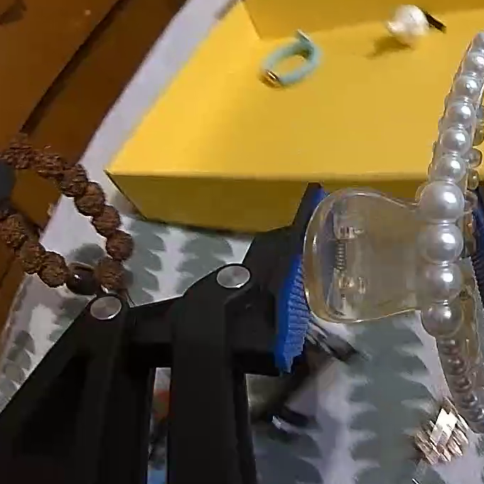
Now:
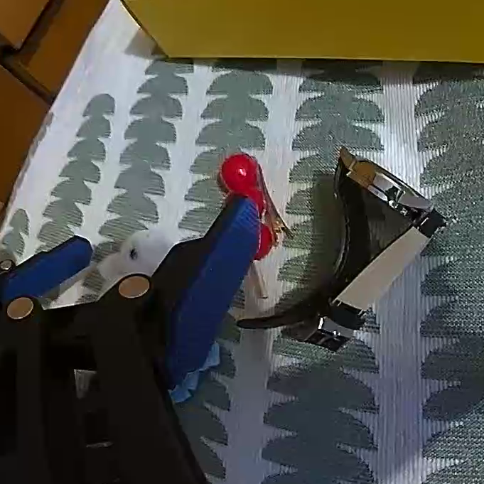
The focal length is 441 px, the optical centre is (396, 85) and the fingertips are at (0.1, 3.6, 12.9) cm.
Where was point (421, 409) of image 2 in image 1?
[353, 481]
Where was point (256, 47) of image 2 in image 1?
[217, 220]
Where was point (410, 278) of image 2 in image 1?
[337, 392]
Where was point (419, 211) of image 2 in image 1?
[339, 349]
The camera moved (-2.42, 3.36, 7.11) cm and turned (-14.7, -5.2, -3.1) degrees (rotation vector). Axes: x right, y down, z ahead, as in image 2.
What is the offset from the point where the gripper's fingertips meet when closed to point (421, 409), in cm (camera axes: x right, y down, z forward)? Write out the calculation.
In image 1: (353, 481)
Lens distortion: too large to triangulate
Depth ≈ 12.8 cm
Right of the camera ≈ 0.9 cm
Down from the camera ≈ 11.8 cm
Offset = (right, down, depth) − fingertips = (0.9, 11.8, 12.8) − (0.1, 3.6, 12.9) = (0.8, 8.2, -0.1) cm
If I closed now, would that point be between the fingertips? no
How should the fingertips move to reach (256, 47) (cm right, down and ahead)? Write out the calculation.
In image 1: (217, 220)
Lens distortion: too large to triangulate
Depth ≈ 22.7 cm
Right of the camera ≈ -7.5 cm
Down from the camera ≈ -2.0 cm
Offset = (right, down, depth) − fingertips = (-7.5, -2.0, 22.7) − (0.1, 3.6, 12.9) = (-7.6, -5.6, 9.8) cm
If I closed now, would that point be between the fingertips? no
